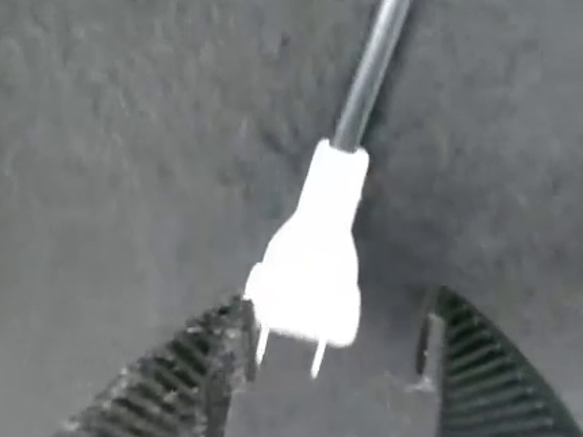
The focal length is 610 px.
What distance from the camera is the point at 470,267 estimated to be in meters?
0.136

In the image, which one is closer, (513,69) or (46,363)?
(513,69)

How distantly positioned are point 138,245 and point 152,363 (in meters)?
0.047

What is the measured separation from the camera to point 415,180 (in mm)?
127

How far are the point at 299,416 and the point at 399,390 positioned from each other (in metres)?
0.031

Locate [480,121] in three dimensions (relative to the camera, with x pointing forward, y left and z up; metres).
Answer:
(0.118, -0.037, 0.019)

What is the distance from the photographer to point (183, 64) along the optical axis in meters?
0.122

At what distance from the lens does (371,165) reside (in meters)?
0.126

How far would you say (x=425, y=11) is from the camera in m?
0.109

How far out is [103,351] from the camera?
0.554 ft

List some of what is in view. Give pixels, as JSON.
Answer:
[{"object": "two-prong plug", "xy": [311, 271]}]

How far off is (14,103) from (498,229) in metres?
0.106

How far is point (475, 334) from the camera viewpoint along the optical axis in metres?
0.114

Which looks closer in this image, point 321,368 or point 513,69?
point 513,69

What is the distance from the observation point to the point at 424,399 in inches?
6.39

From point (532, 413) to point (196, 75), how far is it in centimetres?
8.6

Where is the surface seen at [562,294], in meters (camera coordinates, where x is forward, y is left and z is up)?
(0.137, -0.062, -0.017)

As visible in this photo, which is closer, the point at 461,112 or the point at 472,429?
the point at 472,429
